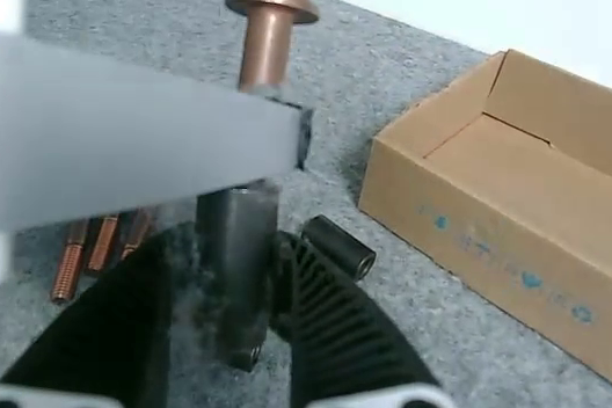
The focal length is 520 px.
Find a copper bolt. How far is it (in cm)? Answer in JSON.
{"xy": [274, 2], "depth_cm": 11.6}
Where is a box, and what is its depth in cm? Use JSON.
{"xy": [493, 176], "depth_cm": 31.9}
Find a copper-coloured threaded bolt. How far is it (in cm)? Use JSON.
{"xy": [106, 237], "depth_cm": 25.3}
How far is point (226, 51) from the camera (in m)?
0.423
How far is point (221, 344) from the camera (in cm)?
11.4
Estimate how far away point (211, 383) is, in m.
0.208
